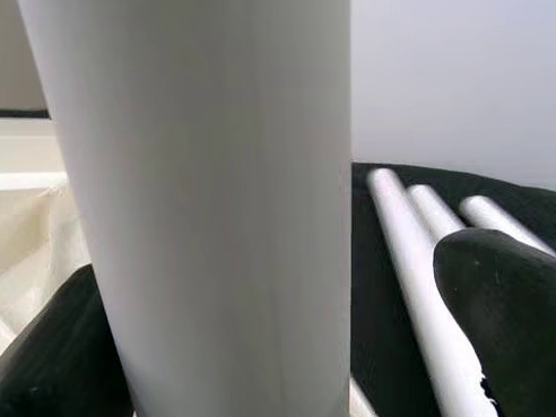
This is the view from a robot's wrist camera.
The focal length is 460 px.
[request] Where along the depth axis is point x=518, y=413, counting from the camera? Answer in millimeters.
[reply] about 75 millimeters
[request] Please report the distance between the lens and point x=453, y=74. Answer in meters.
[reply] about 0.449 meters
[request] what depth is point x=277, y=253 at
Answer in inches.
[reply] about 2.4 inches
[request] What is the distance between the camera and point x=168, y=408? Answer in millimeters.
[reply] about 67 millimeters
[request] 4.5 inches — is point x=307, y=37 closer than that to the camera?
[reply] yes
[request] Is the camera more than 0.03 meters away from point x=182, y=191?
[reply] yes
